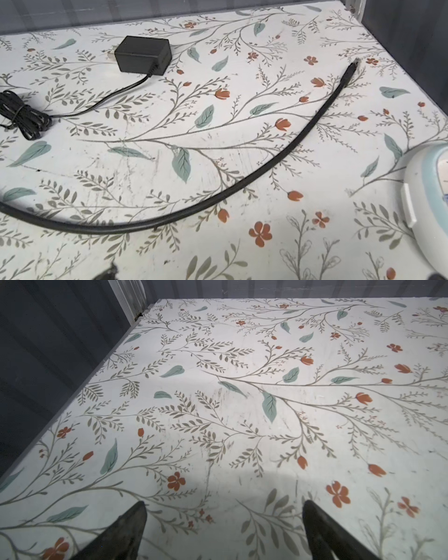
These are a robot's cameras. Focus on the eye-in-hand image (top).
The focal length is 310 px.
- i need the depth for the spot at pixel column 23, row 279
[centimeters] Just the number.
= 23
- More than 10 cm between the camera and the spot at pixel column 309, row 220? Answer yes or no.
= yes
- depth check: the spot at pixel column 438, row 93 beyond the spot at pixel column 94, row 5? Answer yes or no.
= no
- From the camera's point of view, is the spot at pixel column 403, row 19 more than 16 cm away? Answer yes or no.
= yes
- What is the distance between the camera and the spot at pixel column 288, row 213, in centimeters? Just the number.
= 23
- Need depth of the spot at pixel column 372, row 219 from the camera. [centimeters] Just the number.
= 22
- What is the direct line distance between the spot at pixel column 23, row 279 and the spot at pixel column 309, row 220, in centimeters? Just the number.
= 19
